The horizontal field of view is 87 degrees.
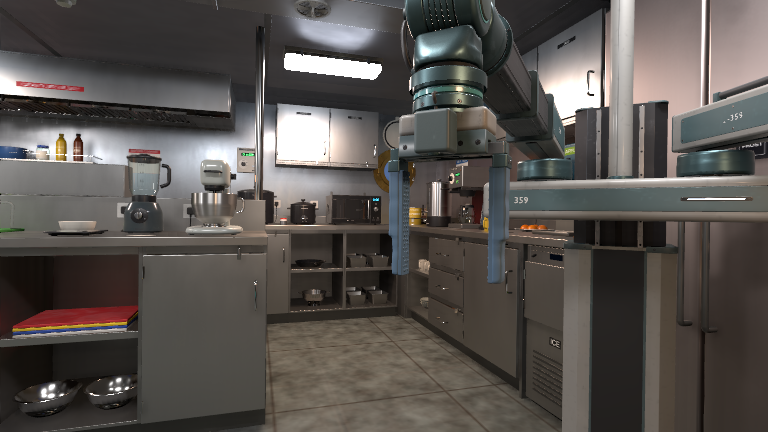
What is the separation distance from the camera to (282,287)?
3.58m

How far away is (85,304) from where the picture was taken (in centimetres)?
212.2

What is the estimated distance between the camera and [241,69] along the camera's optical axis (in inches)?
122.97

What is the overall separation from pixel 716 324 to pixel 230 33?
8.927 feet

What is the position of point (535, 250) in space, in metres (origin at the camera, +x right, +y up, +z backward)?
(0.790, -0.180, -2.129)

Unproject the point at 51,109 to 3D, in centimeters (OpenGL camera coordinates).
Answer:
(-289.9, 92.9, -356.1)

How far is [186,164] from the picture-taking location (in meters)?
3.90

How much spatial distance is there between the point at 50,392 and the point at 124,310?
466 mm

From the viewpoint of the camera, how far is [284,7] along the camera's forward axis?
6.489 ft

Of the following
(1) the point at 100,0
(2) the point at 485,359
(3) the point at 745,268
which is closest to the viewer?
(3) the point at 745,268

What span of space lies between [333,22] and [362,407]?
1.99m

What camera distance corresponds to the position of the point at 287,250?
359.4 cm

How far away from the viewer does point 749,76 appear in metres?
1.11

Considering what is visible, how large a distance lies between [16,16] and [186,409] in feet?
7.83

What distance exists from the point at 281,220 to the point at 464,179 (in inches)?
64.63

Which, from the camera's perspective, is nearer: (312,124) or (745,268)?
(745,268)

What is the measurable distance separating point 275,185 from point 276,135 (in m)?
0.54

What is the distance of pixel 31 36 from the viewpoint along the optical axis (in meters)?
2.57

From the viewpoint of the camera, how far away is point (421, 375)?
2.50 meters

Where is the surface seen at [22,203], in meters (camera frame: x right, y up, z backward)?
(-1.819, 0.063, -2.055)

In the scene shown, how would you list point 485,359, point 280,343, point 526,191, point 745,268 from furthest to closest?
point 280,343, point 485,359, point 745,268, point 526,191

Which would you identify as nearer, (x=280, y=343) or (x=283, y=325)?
(x=280, y=343)

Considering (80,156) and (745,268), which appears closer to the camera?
(745,268)
